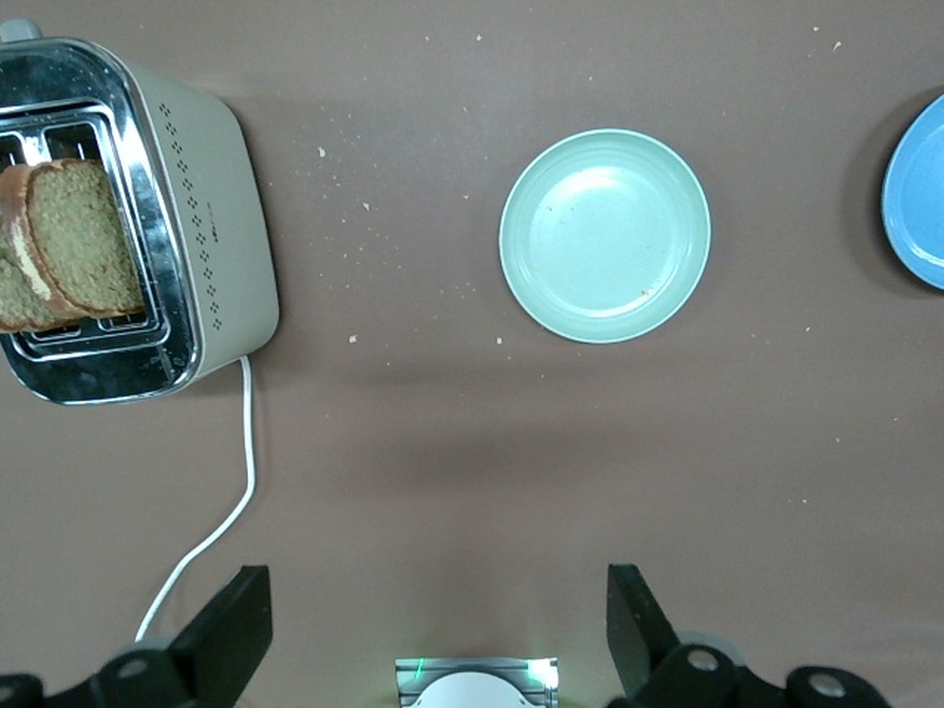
1. Current distance from fingertips to the bread at pixel (68, 244)?
The straight-line distance between the gripper tips and the bread at pixel (68, 244) is 360 millimeters.
